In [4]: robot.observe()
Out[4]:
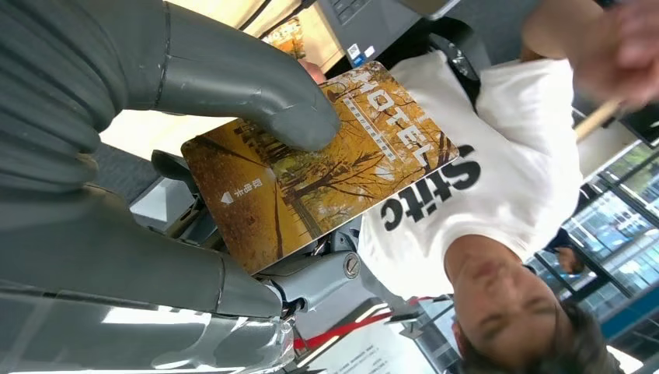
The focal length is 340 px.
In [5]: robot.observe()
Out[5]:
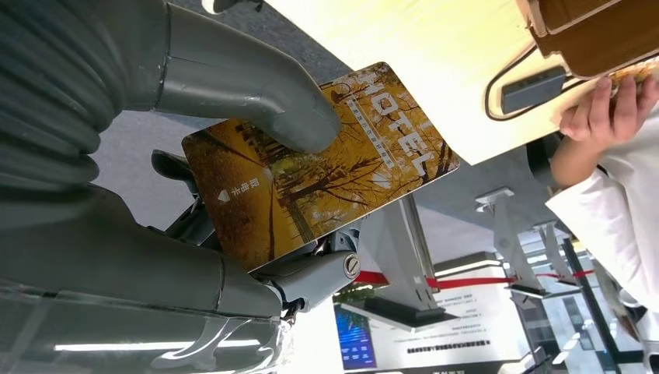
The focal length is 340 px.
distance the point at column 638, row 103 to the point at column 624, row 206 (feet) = 0.9
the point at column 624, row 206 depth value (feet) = 2.0
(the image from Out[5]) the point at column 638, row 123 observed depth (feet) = 1.5
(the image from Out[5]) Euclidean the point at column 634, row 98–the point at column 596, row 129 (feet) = 0.2
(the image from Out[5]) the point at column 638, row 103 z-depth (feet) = 1.4
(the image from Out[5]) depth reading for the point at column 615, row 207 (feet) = 2.0
